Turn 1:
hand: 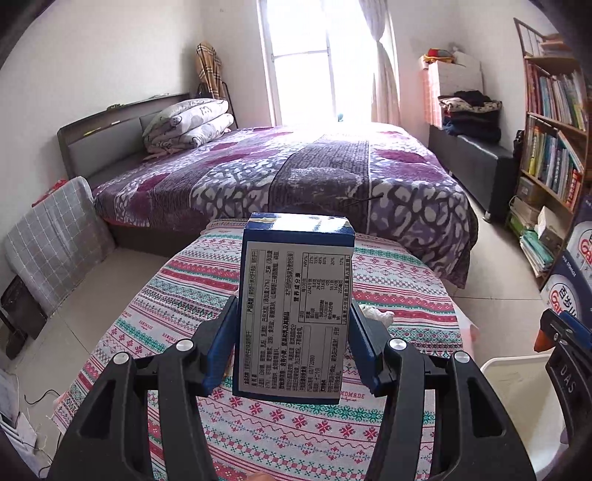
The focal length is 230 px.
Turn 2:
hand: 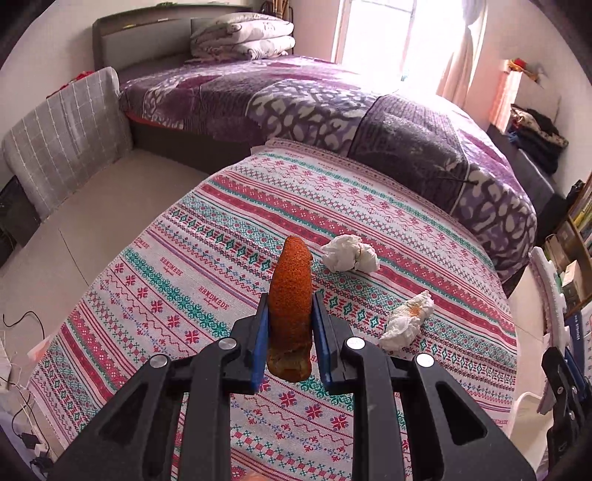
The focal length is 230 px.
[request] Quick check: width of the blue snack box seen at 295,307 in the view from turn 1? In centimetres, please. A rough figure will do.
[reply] about 5 cm
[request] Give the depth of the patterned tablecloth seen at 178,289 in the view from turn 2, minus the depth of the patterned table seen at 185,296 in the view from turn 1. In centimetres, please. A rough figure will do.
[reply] -15 cm
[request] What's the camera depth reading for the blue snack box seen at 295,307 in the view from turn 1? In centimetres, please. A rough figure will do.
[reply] about 10 cm
